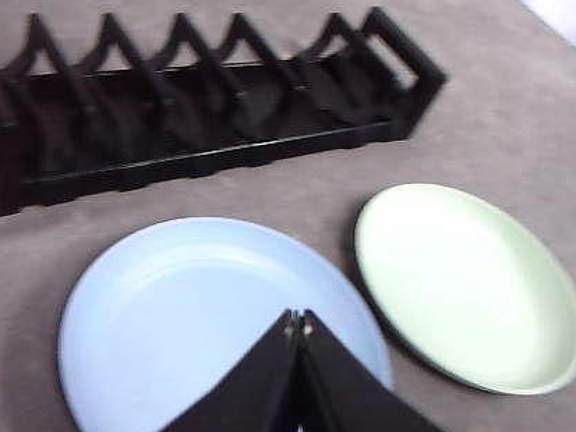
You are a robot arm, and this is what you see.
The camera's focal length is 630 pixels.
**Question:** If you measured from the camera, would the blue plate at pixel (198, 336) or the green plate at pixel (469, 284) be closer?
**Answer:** blue plate

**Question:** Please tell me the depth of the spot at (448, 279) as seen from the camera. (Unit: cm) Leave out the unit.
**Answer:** 51.8

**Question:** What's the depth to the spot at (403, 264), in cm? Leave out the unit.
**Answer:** 51.1

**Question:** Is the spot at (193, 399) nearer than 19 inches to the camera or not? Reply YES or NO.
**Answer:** YES

